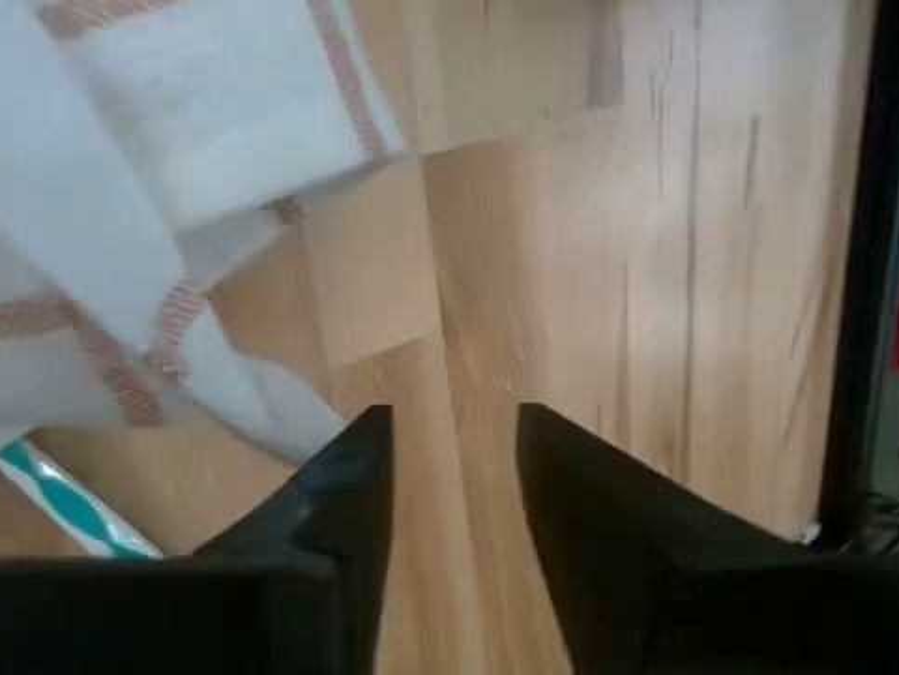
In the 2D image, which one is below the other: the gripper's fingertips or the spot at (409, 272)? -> the gripper's fingertips
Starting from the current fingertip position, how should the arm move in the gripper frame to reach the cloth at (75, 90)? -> left by 70 mm, up by 59 mm, forward by 24 mm
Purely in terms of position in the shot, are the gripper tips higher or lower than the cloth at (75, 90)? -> lower
